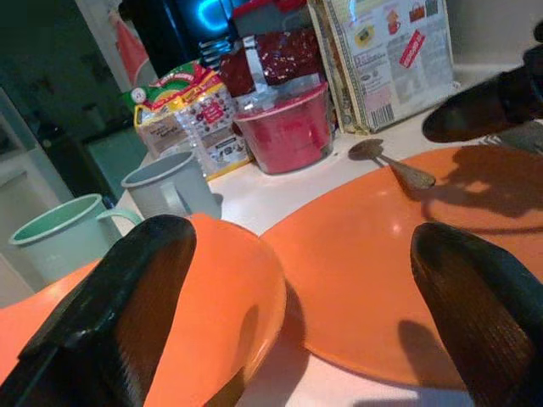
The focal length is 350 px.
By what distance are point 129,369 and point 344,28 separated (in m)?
0.420

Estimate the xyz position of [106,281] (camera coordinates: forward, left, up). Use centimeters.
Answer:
(6.5, 3.2, -1.5)

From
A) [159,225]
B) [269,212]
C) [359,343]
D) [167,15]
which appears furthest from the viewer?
[167,15]

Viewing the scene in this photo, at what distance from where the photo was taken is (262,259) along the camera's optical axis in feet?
0.599

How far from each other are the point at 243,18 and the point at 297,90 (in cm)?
16.3

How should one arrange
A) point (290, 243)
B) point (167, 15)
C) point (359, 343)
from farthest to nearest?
point (167, 15) > point (290, 243) > point (359, 343)

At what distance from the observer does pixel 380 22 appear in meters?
0.397

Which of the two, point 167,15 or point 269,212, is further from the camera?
point 167,15

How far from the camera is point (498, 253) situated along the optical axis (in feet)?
0.231

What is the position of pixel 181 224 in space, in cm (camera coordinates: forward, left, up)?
(9.2, 2.5, -0.5)

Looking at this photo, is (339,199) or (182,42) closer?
(339,199)

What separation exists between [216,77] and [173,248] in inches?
17.70

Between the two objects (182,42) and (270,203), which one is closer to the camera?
(270,203)

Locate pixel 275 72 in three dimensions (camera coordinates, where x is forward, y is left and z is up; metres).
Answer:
(0.477, -0.001, 0.184)

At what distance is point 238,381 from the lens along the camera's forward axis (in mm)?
111

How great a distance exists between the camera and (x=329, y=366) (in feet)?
0.569

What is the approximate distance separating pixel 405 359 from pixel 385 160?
24.7cm

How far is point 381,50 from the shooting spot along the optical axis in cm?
40.9

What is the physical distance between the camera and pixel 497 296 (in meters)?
0.062

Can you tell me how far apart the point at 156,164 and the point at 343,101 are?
25.9cm

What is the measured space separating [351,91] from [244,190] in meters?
0.184

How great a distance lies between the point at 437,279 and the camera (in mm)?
84

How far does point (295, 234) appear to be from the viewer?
0.274 meters
